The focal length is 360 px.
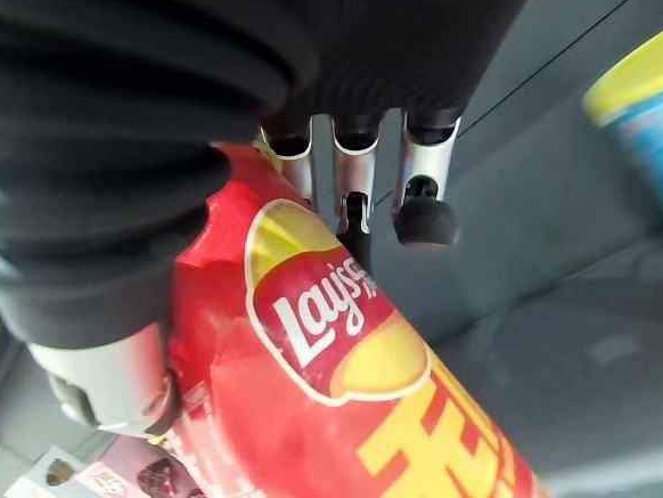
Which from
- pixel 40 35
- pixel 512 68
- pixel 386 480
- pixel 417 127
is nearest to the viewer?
pixel 40 35

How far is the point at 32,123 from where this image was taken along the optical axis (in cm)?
4.1

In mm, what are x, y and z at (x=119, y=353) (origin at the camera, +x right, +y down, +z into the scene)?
(-40, 20, 66)

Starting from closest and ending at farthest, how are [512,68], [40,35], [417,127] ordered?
[40,35] < [417,127] < [512,68]

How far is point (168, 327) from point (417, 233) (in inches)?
3.23

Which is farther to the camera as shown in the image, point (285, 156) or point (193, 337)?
point (285, 156)

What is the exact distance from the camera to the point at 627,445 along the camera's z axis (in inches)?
10.14

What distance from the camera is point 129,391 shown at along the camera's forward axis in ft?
0.235

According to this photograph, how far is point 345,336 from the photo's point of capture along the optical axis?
0.292 ft

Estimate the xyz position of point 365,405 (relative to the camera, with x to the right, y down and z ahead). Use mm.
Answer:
(8, 38, 87)

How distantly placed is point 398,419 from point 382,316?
2.6 cm

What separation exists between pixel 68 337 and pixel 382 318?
2.72 inches

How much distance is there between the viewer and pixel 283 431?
0.083 metres

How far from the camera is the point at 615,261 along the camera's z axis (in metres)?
0.386

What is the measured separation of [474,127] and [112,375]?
1.249 feet

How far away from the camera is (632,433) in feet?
0.856

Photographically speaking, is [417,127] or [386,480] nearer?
[386,480]

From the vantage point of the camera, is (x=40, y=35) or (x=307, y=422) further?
(x=307, y=422)

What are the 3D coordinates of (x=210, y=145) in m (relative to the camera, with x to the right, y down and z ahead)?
(-0.022, -0.019, 0.065)

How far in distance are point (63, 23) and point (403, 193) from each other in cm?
11.6

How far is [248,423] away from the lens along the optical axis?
8.3 cm

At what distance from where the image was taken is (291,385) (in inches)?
3.31

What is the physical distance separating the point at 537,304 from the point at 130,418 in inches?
18.06
